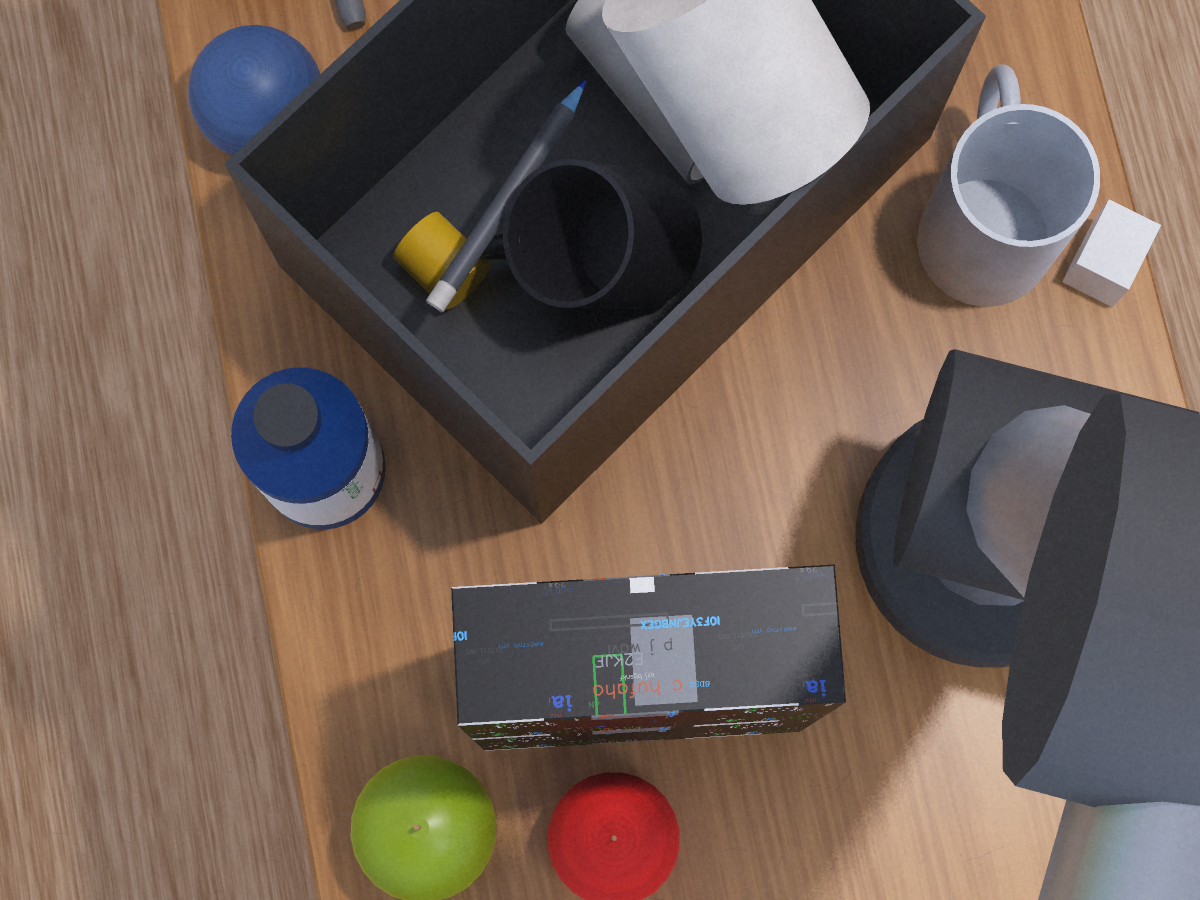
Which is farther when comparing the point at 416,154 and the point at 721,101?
the point at 416,154

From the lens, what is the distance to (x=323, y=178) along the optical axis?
107.3 cm

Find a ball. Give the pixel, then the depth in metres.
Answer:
[246, 82], 1.083 metres

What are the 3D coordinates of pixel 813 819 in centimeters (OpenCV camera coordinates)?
(10.9, 18.9, 108.2)

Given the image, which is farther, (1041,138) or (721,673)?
(1041,138)

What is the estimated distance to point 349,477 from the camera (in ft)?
3.36

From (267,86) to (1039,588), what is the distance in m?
0.63

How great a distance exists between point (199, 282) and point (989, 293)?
2.839 feet

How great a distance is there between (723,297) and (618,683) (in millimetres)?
218

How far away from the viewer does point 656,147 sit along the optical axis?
114.7 cm

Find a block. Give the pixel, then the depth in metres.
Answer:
[1111,253], 1.101 metres

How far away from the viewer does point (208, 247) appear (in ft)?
3.74

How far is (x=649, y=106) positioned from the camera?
108.4cm

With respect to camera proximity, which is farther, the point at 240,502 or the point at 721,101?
the point at 240,502

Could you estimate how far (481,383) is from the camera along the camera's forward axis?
1.12m

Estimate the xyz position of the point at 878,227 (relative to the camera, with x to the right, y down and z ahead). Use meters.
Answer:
(0.151, -0.120, 1.142)

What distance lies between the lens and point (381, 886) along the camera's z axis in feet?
3.38

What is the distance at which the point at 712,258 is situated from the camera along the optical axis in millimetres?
1135

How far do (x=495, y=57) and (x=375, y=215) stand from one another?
0.351 ft
